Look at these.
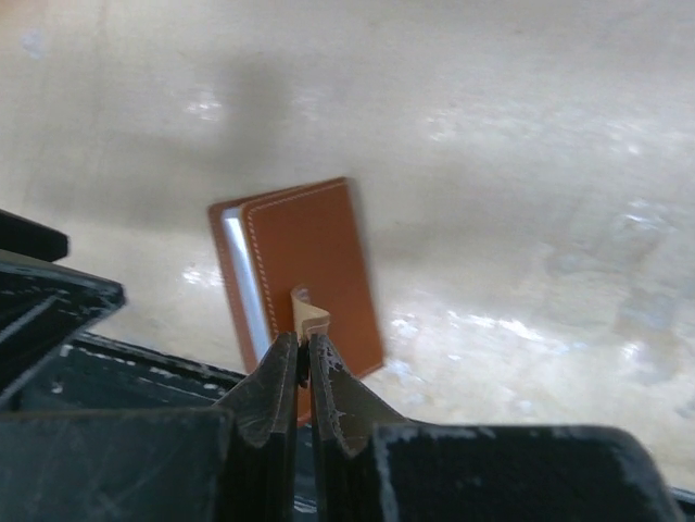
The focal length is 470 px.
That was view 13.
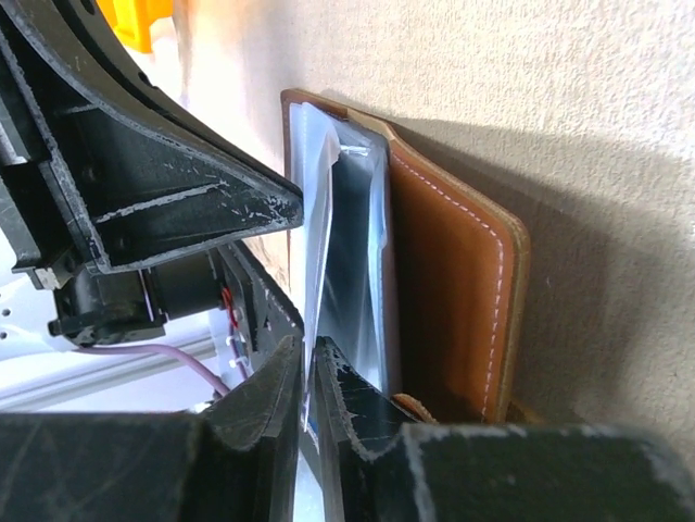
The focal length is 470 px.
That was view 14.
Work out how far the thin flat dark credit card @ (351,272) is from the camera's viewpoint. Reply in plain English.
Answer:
14 centimeters, roughly.
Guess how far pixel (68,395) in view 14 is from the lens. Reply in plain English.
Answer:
Looks like 69 centimeters.
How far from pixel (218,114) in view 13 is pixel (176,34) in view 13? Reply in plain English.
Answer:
My estimate is 5 centimeters.
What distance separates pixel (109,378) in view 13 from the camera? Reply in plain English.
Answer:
Maybe 31 centimeters.
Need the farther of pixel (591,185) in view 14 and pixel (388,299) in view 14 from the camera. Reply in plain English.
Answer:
Looks like pixel (388,299) in view 14.
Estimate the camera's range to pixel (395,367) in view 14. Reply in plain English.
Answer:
Looks like 12 centimeters.
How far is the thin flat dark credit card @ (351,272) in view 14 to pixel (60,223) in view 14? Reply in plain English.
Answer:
It comes to 12 centimeters.
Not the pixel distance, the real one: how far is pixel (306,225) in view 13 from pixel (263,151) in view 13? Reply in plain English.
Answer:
That's roughly 6 centimeters.
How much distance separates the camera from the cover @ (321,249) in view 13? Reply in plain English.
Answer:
It's about 23 centimeters away.
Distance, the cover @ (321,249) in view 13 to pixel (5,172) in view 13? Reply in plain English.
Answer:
Roughly 23 centimeters in a straight line.
